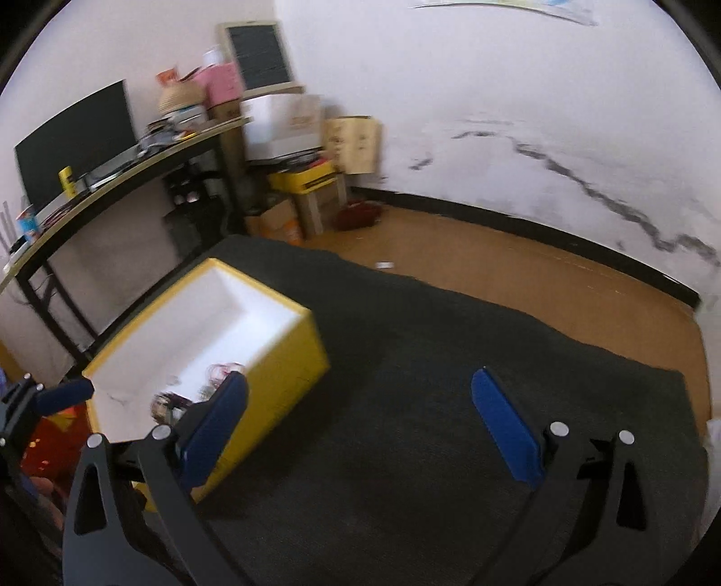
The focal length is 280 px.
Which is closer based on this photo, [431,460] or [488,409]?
[488,409]

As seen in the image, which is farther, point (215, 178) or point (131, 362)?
point (215, 178)

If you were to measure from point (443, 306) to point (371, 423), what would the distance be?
0.218m

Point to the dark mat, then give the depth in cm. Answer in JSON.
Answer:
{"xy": [450, 405], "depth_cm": 30.6}

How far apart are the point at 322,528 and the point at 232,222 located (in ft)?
4.071

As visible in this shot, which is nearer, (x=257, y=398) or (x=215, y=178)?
(x=257, y=398)

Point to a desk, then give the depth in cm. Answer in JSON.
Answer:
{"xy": [160, 160], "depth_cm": 63.1}

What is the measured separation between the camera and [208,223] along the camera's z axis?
1054 millimetres

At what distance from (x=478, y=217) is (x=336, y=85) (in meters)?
1.160

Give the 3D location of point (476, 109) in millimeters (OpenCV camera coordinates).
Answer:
(553, -908, 1039)

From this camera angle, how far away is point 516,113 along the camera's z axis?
3.078ft

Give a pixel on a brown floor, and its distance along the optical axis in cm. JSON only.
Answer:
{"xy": [495, 270], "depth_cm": 116.1}

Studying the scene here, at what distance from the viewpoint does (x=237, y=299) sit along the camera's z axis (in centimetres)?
44.5

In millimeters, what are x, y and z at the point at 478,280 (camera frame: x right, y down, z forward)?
(500, -70, 1125)

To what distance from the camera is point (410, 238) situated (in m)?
1.408

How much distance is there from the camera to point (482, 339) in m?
0.370

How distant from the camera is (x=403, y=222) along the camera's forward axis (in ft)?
5.039

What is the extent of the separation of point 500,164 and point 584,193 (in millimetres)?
463

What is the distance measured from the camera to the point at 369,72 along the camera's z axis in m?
1.166

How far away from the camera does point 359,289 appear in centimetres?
47.9
